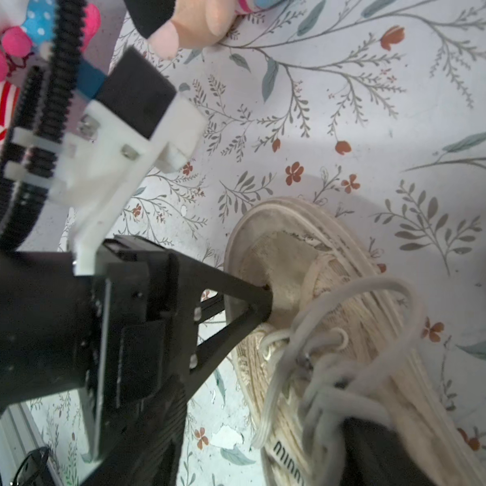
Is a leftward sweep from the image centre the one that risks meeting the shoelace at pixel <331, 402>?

No.

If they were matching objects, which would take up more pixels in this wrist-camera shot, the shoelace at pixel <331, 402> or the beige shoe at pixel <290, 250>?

The shoelace.

